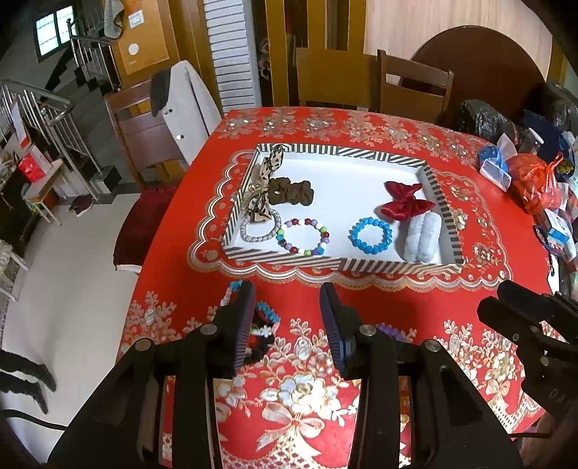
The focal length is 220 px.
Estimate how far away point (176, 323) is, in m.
0.245
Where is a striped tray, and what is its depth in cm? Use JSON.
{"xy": [348, 178], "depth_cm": 37.4}
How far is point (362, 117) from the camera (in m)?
0.526
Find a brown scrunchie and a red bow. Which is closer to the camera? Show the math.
Brown scrunchie: at (284, 191), depth ~ 33.9 cm
Red bow: at (406, 207), depth ~ 30.1 cm
Compare the depths: 30.1 < 33.9
Closer to the camera: red bow
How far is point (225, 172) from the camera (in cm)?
40.3
